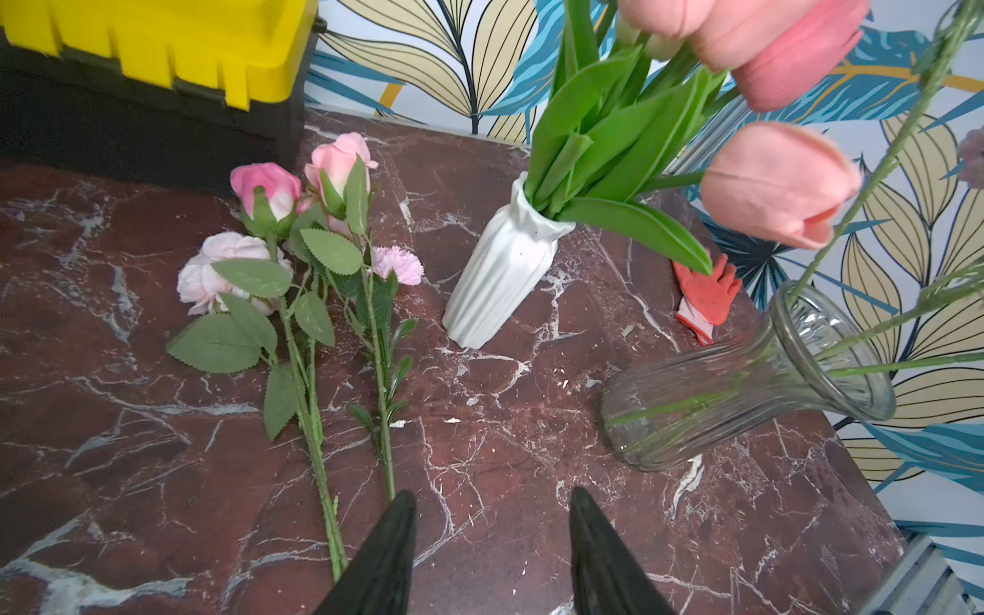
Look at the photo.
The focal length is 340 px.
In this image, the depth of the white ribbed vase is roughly ten inches.
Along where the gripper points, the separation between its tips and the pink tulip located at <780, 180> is two inches.
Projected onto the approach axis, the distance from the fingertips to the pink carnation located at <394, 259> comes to ten inches.
